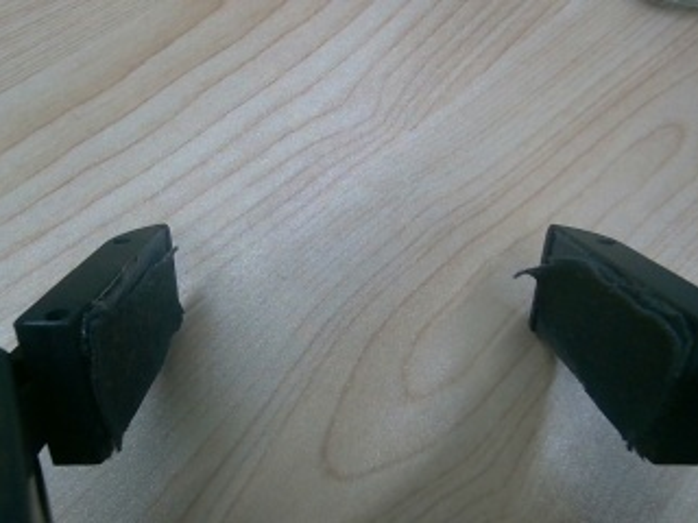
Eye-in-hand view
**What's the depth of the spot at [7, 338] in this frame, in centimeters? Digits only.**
9.7

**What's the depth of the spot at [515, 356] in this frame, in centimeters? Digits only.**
10.4

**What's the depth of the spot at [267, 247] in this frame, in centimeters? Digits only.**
11.1

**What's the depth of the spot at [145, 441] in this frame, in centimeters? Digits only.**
9.1

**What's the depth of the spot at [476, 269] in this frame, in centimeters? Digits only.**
11.2

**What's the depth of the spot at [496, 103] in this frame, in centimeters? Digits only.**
13.5

